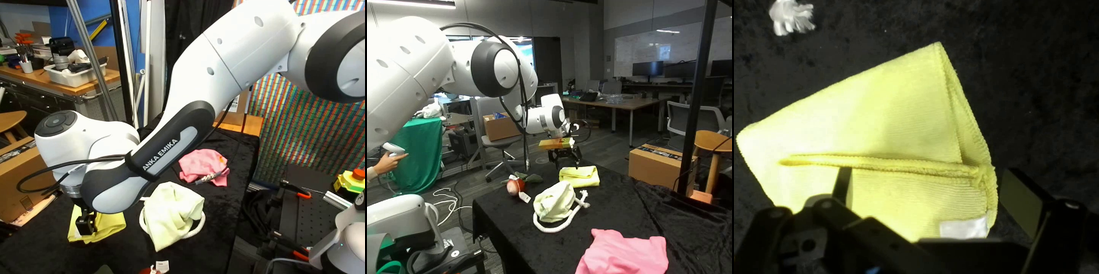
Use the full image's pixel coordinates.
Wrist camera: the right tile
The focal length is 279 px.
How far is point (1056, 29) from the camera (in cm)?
17.8
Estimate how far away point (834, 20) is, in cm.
19.8
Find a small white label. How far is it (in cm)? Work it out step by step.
Pixel: (963, 228)
Edge pixels: (939, 232), (987, 226)
Apparent size = sqrt((987 - 939)**2 + (232 - 226)**2) = 48 px
Actual size ~ 3.5 cm
Depth = focal length * actual size / apparent size = 279 * 3.5 / 48 = 20.3 cm
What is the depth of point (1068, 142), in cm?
20.1
